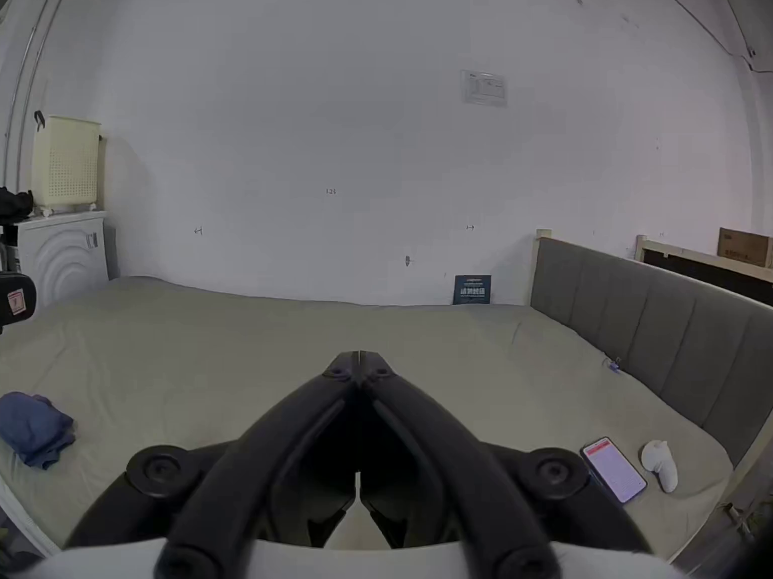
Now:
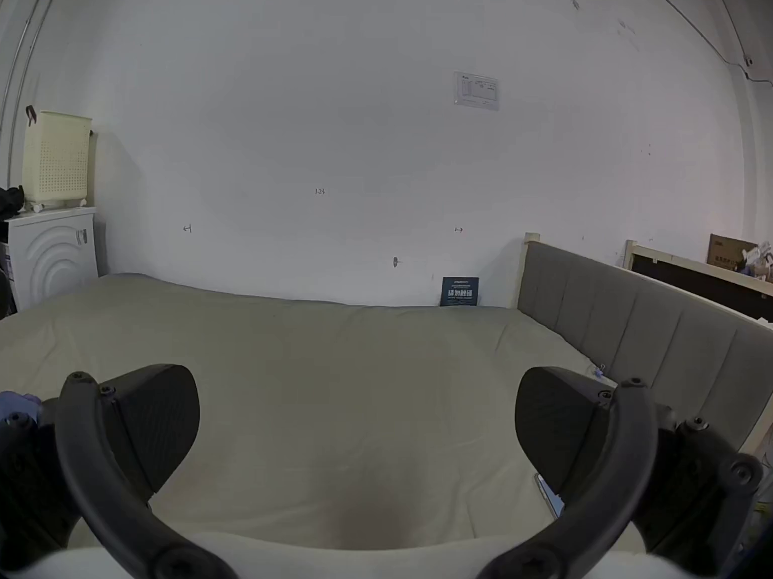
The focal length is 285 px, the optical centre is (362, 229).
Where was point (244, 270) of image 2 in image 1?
[255, 271]
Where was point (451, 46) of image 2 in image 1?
[457, 45]
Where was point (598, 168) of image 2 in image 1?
[606, 163]
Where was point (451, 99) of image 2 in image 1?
[459, 97]
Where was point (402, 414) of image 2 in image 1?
hidden
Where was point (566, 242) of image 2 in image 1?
[577, 238]
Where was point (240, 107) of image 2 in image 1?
[249, 109]
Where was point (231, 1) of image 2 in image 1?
[237, 5]
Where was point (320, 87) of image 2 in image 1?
[328, 88]
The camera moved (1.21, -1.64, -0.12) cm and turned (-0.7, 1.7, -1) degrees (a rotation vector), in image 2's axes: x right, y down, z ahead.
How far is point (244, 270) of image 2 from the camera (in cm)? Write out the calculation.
Same point in image 1: (255, 271)
Lens distortion: small
Corrected for the turn = (255, 271) rotated by (0.7, -1.7, 1) degrees = (245, 266)
Parallax in y = 266 − 270 = -4 px, too small to triangulate
Depth ≈ 119.9 cm
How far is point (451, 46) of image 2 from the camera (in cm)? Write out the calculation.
Same point in image 1: (457, 45)
Lens distortion: too large to triangulate
Depth ≈ 109.6 cm
